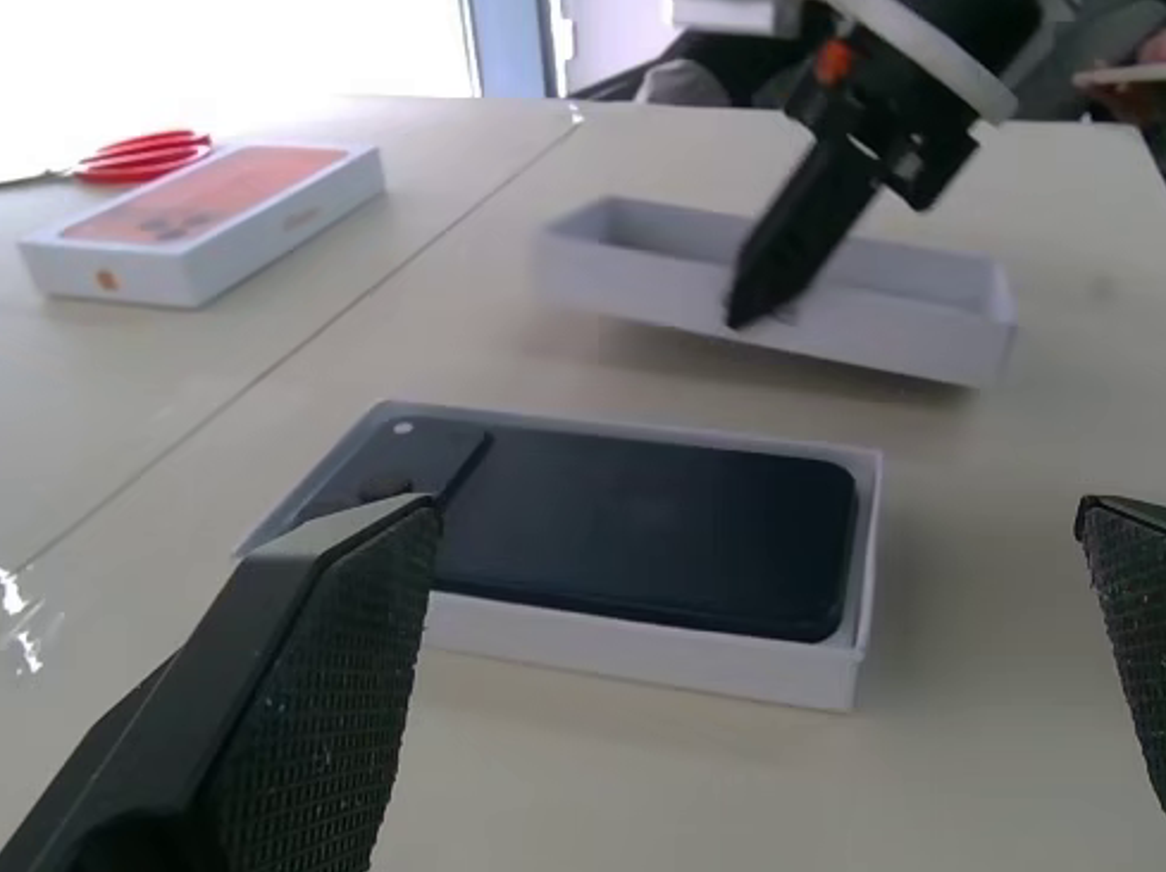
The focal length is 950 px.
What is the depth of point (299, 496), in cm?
28.0
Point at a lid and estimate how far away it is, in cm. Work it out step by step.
Pixel: (864, 308)
Edge pixels: (540, 239), (1013, 329)
Apparent size = √((1013 - 540)² + (329 - 239)²) = 481 px
Real size ≈ 17.4 cm
Depth = focal length × real size / apparent size = 950 × 17.4 / 481 = 34.4 cm
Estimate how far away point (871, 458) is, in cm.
28.3
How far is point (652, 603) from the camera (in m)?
0.234
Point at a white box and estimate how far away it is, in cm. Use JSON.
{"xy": [625, 634], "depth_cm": 23.3}
